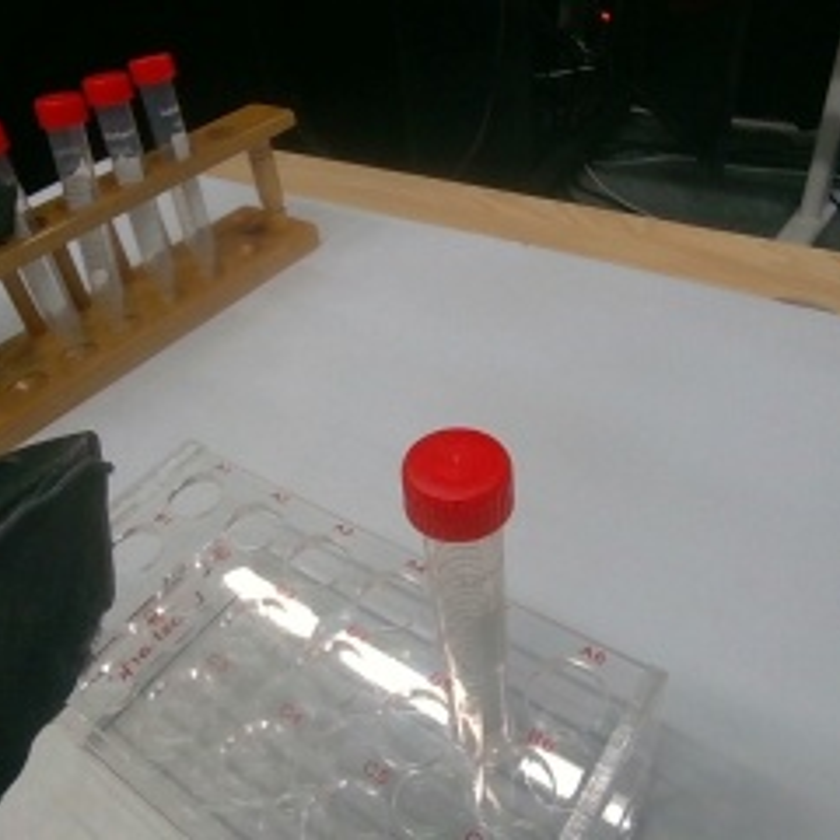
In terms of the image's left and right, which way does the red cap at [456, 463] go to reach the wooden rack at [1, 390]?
Left.
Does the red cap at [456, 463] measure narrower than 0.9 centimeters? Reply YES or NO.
NO.
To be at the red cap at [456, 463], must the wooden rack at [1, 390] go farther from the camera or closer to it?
Closer.
